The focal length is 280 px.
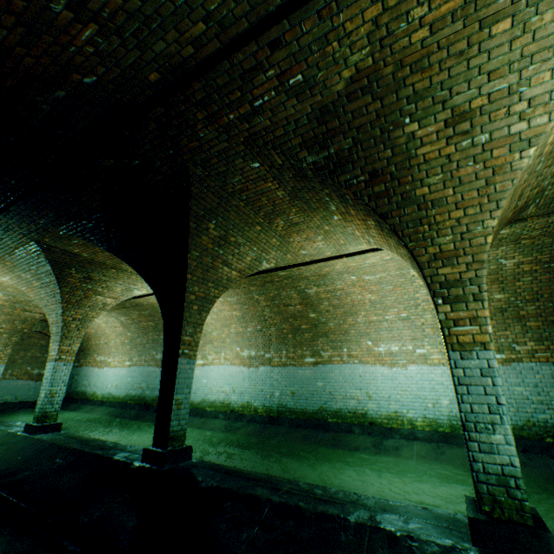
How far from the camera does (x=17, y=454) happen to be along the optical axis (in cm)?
622

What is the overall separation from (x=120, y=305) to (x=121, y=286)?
142 inches

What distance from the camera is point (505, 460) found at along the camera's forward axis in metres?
2.77

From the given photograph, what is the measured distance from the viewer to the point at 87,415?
1279 cm

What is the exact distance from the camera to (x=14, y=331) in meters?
10.8

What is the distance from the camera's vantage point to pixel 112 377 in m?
14.4

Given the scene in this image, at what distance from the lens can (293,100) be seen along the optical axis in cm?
294

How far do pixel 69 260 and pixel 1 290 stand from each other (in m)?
5.11

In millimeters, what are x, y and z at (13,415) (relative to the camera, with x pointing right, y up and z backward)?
(-13173, -6900, -13844)

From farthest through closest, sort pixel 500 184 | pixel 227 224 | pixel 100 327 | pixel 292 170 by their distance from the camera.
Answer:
pixel 100 327 → pixel 227 224 → pixel 292 170 → pixel 500 184

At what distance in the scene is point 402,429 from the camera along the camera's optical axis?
7352 millimetres

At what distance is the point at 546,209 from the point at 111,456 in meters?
9.17

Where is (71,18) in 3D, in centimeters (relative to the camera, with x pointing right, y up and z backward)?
(-153, 192, -206)

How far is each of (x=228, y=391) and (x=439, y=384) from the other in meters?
7.08

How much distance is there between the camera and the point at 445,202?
3.34 meters

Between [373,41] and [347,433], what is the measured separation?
338 inches

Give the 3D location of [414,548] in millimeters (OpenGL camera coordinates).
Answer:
(1336, -2642, -2697)

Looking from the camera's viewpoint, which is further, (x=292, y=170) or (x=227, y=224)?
(x=227, y=224)

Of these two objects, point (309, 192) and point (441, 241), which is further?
point (309, 192)

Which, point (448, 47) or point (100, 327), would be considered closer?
point (448, 47)

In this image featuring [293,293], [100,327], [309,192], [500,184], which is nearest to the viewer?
[500,184]

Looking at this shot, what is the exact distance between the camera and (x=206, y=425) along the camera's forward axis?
9.95 m

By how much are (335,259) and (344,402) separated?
14.8 feet
